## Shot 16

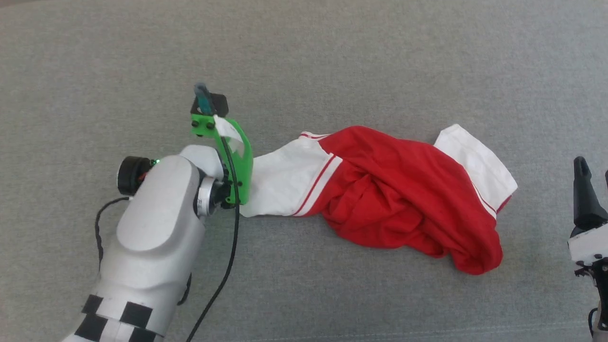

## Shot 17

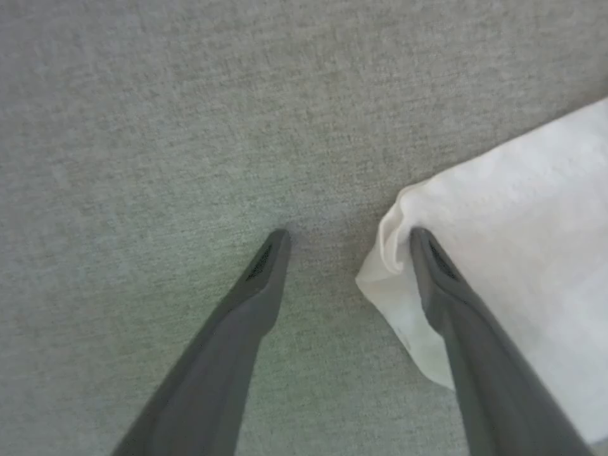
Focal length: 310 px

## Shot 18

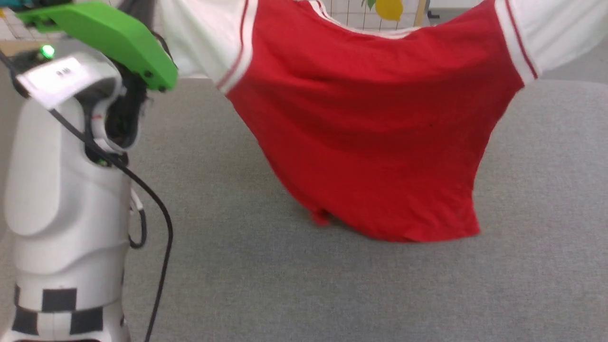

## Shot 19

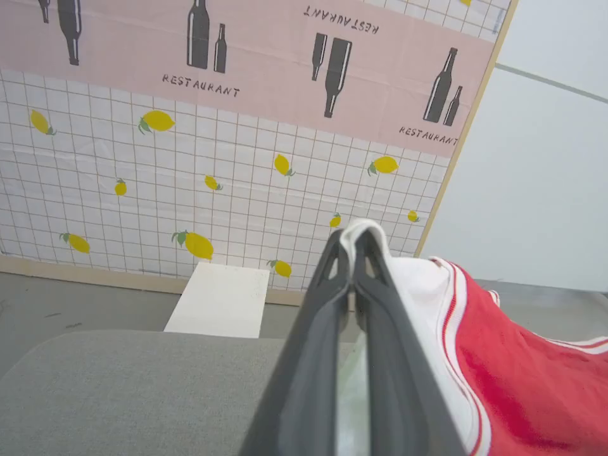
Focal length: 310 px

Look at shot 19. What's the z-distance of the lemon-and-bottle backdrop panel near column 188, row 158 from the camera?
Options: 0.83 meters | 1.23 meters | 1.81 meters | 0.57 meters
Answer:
0.83 meters
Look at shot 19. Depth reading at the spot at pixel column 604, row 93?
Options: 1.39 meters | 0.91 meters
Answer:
0.91 meters
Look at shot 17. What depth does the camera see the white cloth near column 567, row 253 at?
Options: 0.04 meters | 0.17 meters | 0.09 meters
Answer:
0.09 meters
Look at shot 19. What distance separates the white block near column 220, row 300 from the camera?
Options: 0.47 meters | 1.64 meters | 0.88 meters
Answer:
0.88 meters
